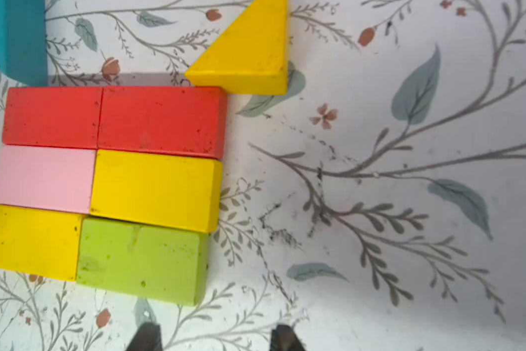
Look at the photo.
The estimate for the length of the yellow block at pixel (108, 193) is 62 mm.
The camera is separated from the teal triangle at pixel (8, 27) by 173 mm.
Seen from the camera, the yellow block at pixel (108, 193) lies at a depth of 161 mm.
